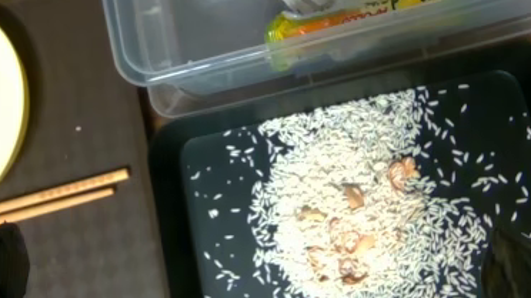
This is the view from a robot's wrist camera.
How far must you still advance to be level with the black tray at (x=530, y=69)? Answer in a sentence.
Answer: The along-axis distance from the fingertips to the black tray at (x=530, y=69) works out to 21.8 centimeters.
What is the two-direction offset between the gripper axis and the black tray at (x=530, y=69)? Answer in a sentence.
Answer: It's 18.7 centimeters right and 3.9 centimeters down in the gripper's frame.
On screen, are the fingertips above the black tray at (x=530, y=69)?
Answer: No.
